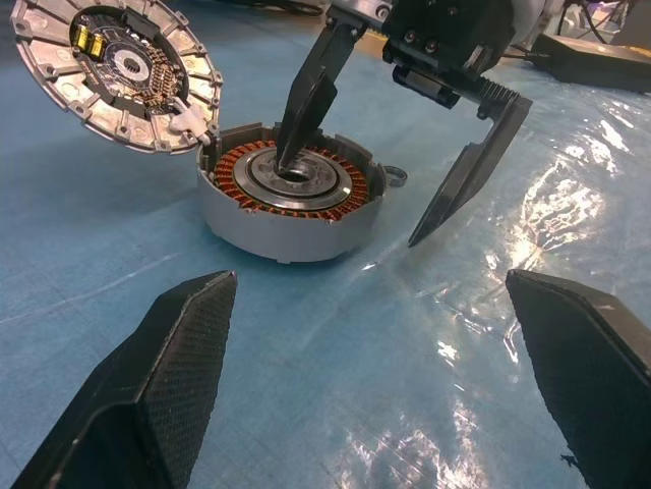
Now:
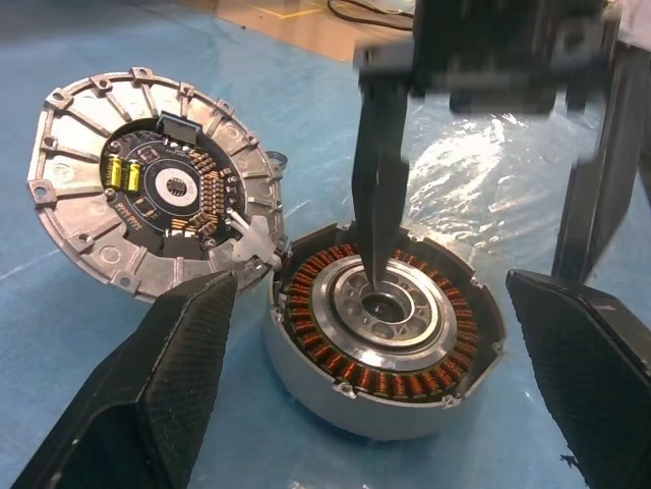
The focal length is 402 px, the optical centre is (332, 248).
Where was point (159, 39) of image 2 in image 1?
[277, 56]
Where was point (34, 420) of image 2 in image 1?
hidden
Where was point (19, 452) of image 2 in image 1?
hidden
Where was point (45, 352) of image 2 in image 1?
hidden
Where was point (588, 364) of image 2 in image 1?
on the gripper
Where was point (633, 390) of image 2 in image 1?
on the gripper
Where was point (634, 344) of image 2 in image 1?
on the gripper
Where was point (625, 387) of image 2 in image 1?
on the gripper
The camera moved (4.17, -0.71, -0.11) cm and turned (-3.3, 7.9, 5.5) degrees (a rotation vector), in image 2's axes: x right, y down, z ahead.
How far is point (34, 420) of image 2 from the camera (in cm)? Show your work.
Match in image 1: hidden, so can't triangulate
Depth ≈ 12.7 cm
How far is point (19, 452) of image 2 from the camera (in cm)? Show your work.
Match in image 1: hidden, so can't triangulate
Depth ≈ 12.0 cm
